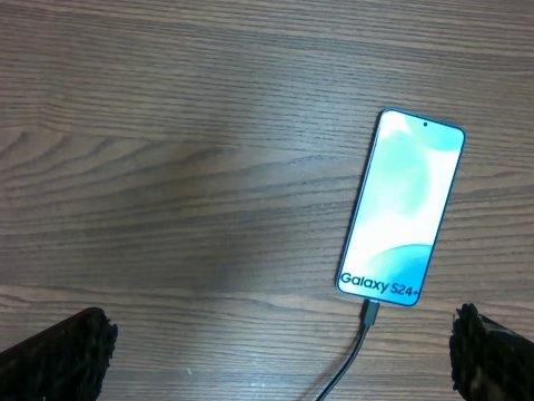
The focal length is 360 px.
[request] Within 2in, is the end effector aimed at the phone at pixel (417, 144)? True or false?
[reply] false
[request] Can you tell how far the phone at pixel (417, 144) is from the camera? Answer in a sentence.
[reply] Measured from the camera, the phone at pixel (417, 144) is 11.7in away.
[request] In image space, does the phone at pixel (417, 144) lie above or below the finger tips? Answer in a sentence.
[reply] In the image, the phone at pixel (417, 144) is above the finger tips.
